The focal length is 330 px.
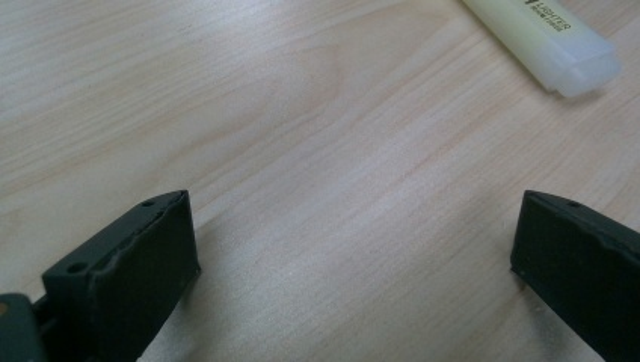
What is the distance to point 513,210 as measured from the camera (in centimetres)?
10.7

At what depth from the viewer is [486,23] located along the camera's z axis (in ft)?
0.46

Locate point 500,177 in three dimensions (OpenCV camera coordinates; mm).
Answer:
(62, -1, 112)

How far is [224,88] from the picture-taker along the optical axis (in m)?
0.13

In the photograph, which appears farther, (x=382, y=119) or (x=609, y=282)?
(x=382, y=119)

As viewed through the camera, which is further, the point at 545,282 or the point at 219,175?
the point at 219,175

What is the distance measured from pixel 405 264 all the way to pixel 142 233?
7.1 cm

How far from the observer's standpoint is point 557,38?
11.9cm

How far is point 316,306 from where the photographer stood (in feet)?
0.31

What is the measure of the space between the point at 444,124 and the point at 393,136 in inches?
0.80

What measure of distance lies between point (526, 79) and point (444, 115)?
4.1 centimetres

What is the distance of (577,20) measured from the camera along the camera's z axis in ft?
0.40

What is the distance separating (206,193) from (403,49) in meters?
0.10

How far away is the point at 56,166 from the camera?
0.11 m

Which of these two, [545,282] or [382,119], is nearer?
[545,282]

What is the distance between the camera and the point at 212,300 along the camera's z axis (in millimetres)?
94

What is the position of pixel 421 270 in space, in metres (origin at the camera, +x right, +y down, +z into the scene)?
(0.030, 0.027, 0.098)

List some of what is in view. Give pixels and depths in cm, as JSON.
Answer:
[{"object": "yellow highlighter", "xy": [545, 36], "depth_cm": 12.1}]
